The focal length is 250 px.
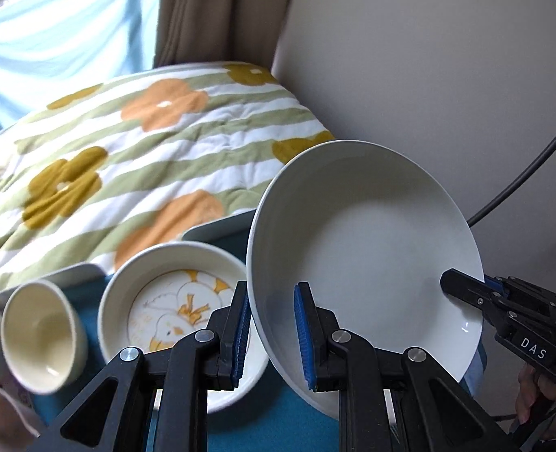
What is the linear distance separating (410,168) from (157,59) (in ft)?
3.83

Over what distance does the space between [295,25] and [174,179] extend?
2.823ft

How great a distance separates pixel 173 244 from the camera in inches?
10.11

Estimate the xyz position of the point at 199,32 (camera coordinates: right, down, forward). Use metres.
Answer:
(-0.340, -0.852, 0.818)

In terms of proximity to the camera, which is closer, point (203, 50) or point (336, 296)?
point (336, 296)

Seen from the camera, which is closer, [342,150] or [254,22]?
[342,150]

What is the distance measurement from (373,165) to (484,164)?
53.1 cm

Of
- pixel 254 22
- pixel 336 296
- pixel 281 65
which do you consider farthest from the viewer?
pixel 281 65

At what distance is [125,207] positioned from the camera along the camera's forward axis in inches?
19.50

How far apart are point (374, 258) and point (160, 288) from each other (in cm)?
22.4

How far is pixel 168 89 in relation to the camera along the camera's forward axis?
0.74m

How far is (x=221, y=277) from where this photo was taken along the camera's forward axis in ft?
0.89

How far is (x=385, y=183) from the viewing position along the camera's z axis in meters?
0.16

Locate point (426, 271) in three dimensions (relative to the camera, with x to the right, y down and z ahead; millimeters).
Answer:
(109, 33, 158)

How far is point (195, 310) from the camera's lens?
0.25m

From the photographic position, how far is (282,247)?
0.13 metres

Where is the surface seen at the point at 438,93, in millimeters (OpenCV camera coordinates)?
(417, -343, 482)

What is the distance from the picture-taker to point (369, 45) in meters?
0.60

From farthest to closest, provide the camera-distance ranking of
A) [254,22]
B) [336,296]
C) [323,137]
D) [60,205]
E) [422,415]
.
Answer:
[254,22]
[323,137]
[60,205]
[336,296]
[422,415]

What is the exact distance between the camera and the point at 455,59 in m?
0.40

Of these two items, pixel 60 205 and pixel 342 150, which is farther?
pixel 60 205

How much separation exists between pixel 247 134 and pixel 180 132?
203 millimetres

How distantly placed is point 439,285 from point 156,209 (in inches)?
21.50
